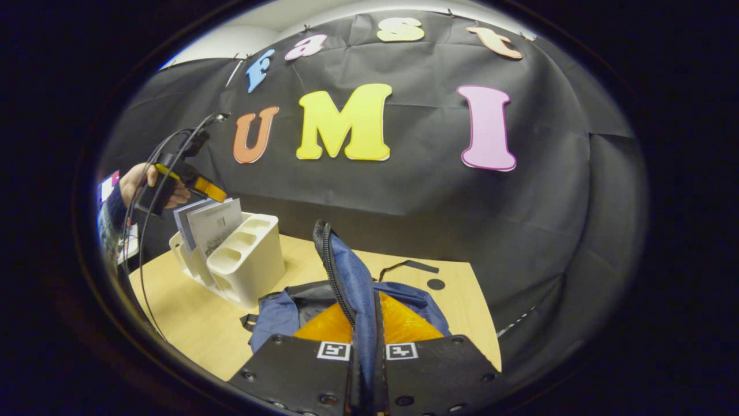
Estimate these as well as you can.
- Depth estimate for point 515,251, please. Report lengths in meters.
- Close to 0.473 m.
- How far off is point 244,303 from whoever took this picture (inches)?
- Looks like 12.9 in.
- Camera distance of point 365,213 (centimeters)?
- Maybe 59.9 cm.
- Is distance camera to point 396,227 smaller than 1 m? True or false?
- true
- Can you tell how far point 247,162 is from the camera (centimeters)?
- Point 247,162 sits about 71.0 cm away.
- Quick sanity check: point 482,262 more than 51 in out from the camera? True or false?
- false
